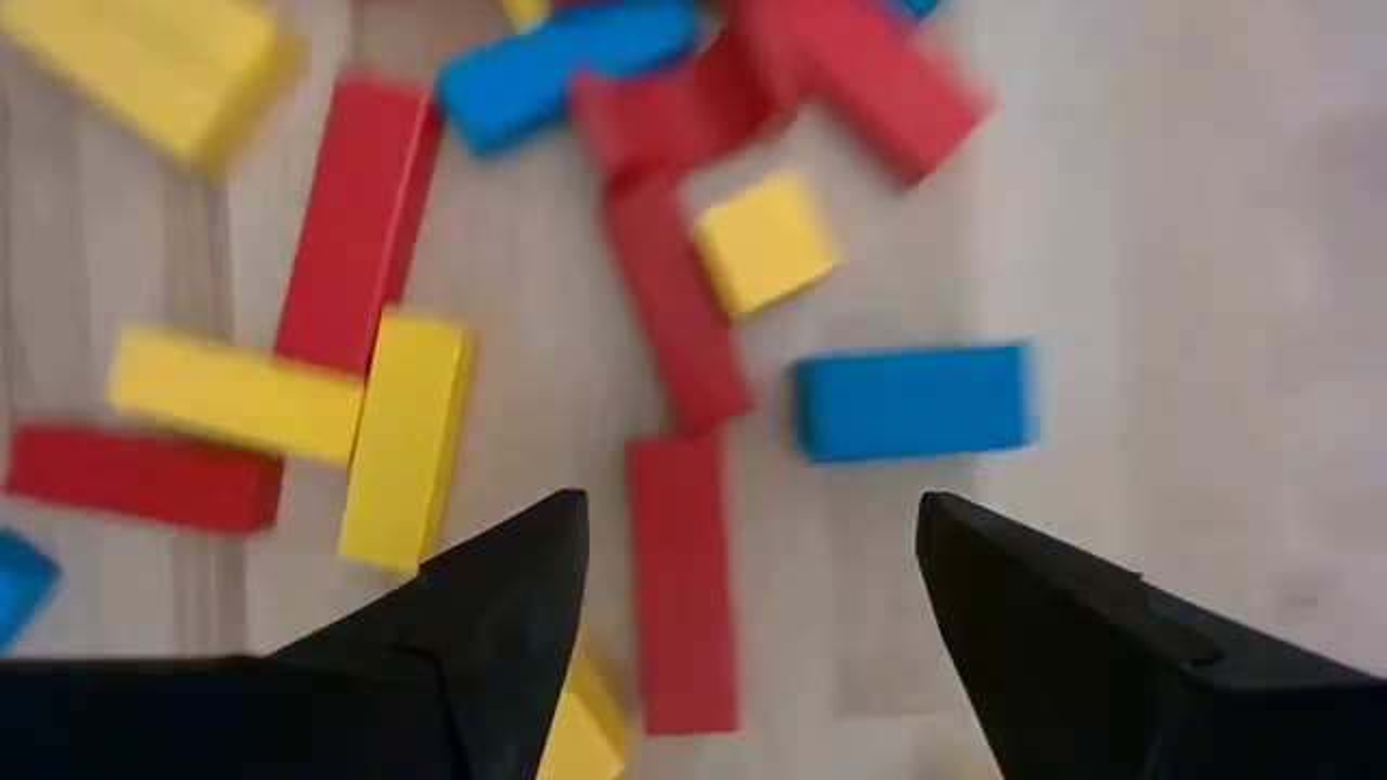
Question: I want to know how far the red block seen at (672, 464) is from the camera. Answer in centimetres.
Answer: 20.9 cm

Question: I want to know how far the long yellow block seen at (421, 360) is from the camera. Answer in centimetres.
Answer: 20.8 cm

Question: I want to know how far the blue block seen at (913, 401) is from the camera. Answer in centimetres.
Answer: 19.2 cm

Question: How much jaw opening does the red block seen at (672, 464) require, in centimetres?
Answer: 2.7 cm

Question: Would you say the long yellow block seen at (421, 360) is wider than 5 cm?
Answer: No

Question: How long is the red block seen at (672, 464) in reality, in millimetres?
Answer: 89 mm

